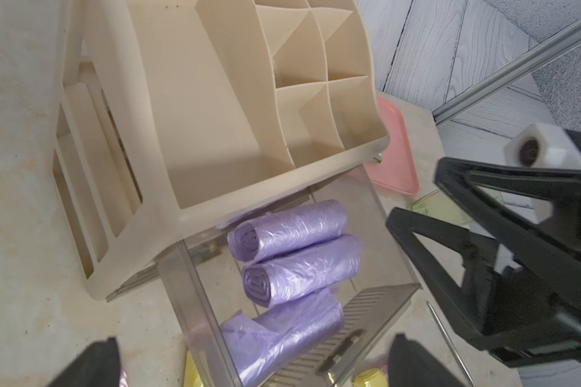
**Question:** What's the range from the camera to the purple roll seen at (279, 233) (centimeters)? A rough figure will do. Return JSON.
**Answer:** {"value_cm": 24}

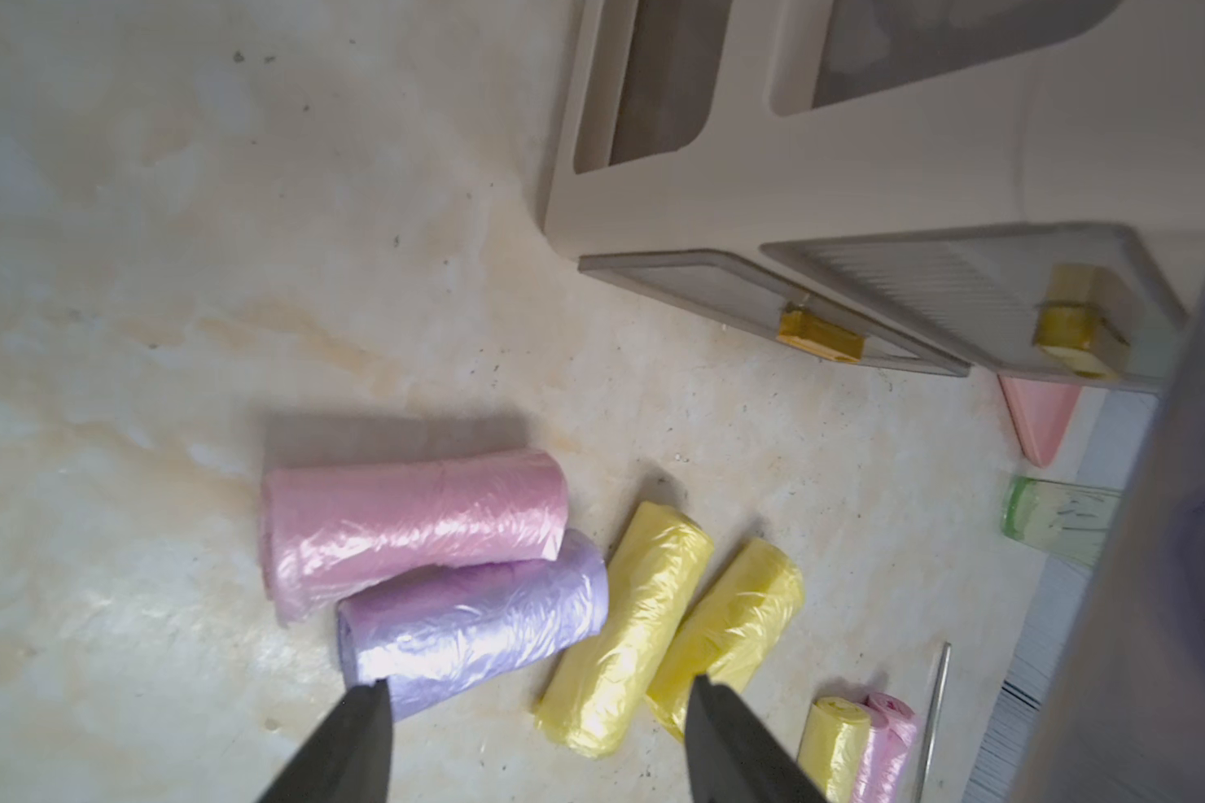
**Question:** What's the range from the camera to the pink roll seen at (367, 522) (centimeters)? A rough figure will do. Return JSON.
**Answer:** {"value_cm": 16}

